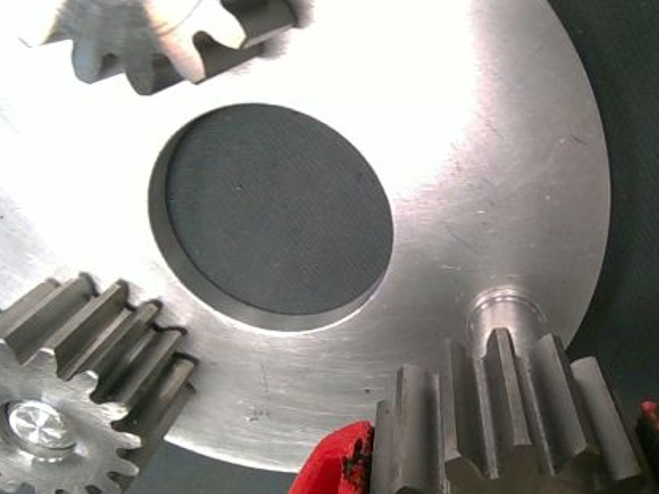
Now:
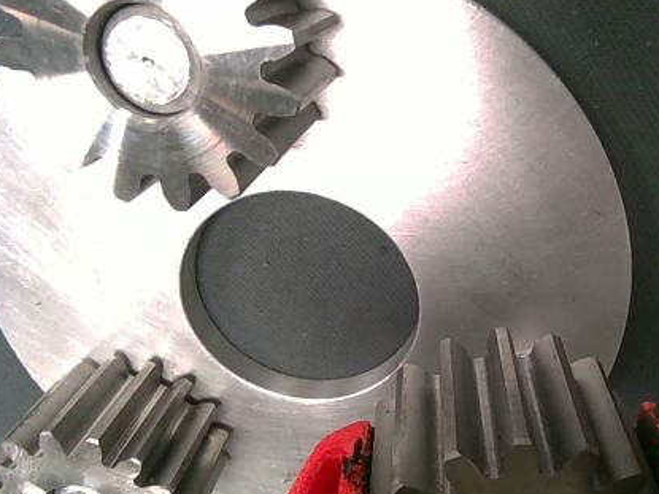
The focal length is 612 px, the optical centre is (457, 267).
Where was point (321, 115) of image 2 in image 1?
[299, 22]
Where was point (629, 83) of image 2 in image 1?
[614, 6]
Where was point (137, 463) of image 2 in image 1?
[93, 376]
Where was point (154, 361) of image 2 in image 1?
[119, 284]
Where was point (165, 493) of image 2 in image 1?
[122, 411]
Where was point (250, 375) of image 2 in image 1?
[218, 305]
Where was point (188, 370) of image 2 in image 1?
[154, 296]
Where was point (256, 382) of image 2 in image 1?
[224, 311]
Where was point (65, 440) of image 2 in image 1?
[20, 351]
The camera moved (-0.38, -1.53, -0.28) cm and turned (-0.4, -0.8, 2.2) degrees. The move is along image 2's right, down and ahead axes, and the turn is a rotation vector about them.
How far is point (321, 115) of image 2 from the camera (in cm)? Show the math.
Match in image 1: (299, 22)
Lens distortion: small
With the camera's turn undone = (299, 22) rotated by (0.4, 0.8, -2.2) degrees = (298, 24)
Parallax in y = 24 − 115 = -91 px
Pixels from centre = 24 − 267 = -243 px
Depth = (focal length × move down − pixels from centre × move ahead) / parallax = (612 × (-1.53) − (-243) × (-0.28)) / (-91) = (-936.36 − 68.04) / (-91) = -1004.4 / (-91) = 11.0 cm
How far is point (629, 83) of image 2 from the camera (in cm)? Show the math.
Match in image 1: (614, 6)
Lens distortion: small
With the camera's turn undone = (614, 6) rotated by (0.4, 0.8, -2.2) degrees = (613, -6)
Parallax in y = -6 − 83 = -89 px
Pixels from centre = -6 − 267 = -273 px
Depth = (focal length × move down − pixels from centre × move ahead) / parallax = (612 × (-1.53) − (-273) × (-0.28)) / (-89) = (-936.36 − 76.44) / (-89) = -1012.8 / (-89) = 11.4 cm
